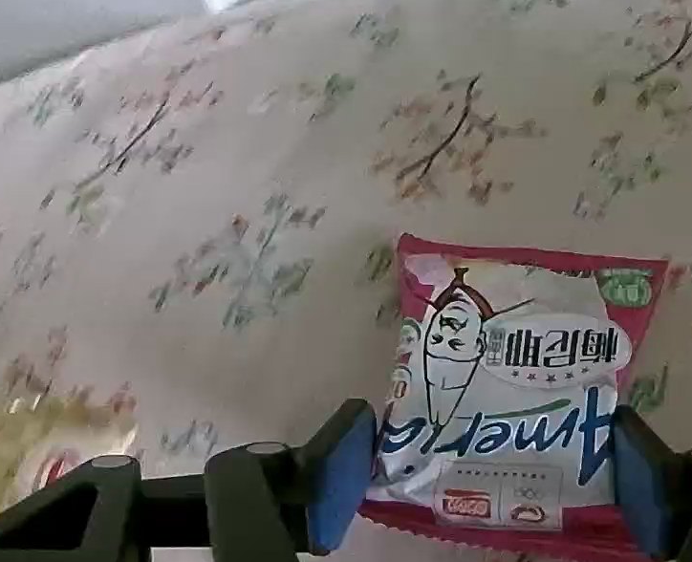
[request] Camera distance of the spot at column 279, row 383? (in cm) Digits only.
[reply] 18.5
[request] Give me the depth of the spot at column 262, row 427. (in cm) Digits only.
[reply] 17.9
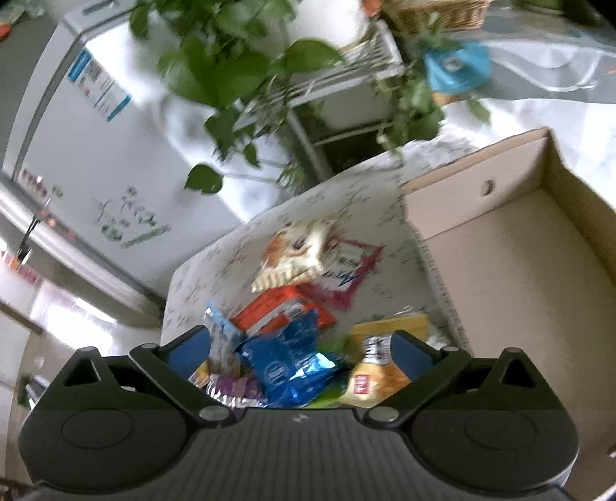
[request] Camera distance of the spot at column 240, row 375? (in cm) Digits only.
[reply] 29.9
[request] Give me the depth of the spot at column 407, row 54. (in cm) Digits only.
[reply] 30.8
